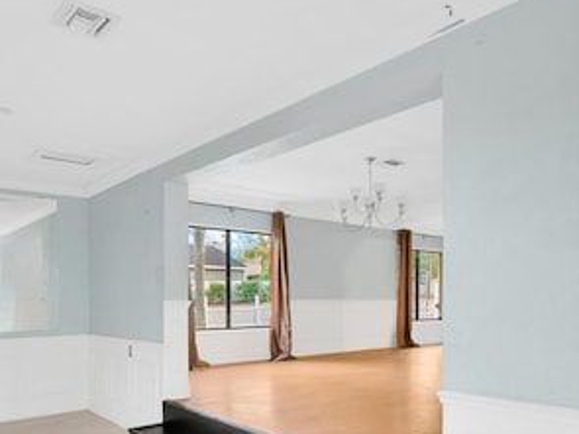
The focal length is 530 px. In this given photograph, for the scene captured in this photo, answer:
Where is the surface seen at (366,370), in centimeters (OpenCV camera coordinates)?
(96, 198, 663)

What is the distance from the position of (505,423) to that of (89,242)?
495 centimetres

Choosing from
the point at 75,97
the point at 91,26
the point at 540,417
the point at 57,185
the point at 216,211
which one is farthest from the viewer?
the point at 216,211

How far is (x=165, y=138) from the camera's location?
431 cm

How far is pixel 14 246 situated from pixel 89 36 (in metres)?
3.63

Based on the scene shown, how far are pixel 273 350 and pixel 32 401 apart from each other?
11.2 feet

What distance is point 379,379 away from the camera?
5840 millimetres

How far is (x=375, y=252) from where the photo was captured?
30.7 feet

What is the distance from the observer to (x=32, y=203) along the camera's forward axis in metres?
5.61

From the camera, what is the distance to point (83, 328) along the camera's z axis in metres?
5.74

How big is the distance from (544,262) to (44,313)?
5169 millimetres

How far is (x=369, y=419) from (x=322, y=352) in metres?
4.57

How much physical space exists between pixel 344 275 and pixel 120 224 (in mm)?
4471

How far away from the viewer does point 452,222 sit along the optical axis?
2404 mm

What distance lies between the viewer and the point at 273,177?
6309 mm

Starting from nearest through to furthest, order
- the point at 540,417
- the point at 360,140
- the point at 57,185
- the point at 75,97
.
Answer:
1. the point at 540,417
2. the point at 75,97
3. the point at 360,140
4. the point at 57,185

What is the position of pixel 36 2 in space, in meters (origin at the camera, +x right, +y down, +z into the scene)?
(-1.11, -0.91, 2.38)

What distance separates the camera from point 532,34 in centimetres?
228

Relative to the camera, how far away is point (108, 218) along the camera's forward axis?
5514mm

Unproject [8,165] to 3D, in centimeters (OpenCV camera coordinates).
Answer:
(-266, -46, 494)

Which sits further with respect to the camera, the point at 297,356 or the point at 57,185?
the point at 297,356

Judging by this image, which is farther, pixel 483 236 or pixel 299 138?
pixel 299 138
